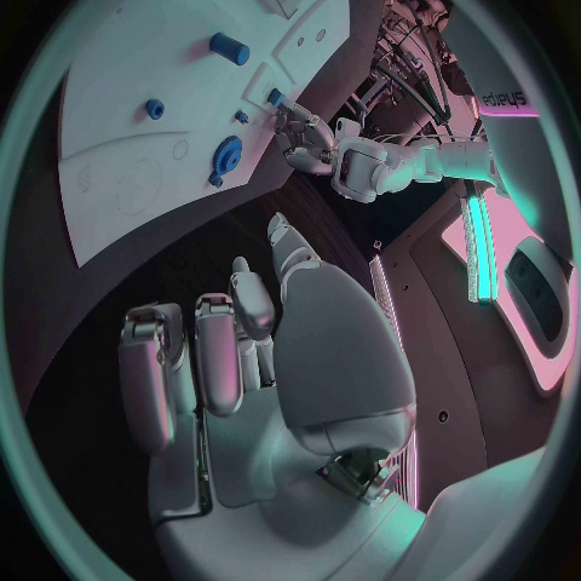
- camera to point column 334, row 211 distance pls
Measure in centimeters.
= 248.4
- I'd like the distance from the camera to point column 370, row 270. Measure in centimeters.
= 263.2
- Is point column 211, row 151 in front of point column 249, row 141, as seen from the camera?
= Yep
